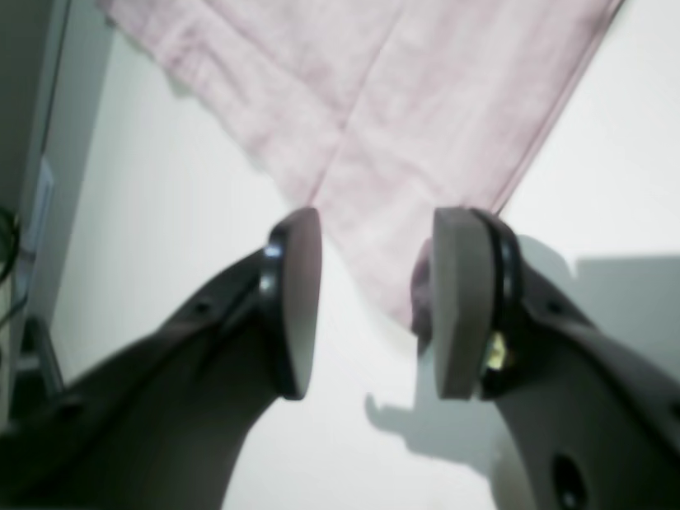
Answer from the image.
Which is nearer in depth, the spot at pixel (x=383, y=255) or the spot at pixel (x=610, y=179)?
The spot at pixel (x=610, y=179)
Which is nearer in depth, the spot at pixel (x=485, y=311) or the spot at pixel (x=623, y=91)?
The spot at pixel (x=485, y=311)
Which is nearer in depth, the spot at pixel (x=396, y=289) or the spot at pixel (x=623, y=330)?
The spot at pixel (x=623, y=330)
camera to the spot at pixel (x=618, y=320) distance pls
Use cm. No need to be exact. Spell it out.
Twelve centimetres
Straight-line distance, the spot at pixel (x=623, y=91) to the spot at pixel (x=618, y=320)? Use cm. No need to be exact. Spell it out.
Seven centimetres
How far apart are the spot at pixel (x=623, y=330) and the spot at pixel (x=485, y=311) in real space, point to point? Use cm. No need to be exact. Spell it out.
Seven centimetres
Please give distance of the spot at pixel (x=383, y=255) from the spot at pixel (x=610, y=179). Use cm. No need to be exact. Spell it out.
Nine centimetres
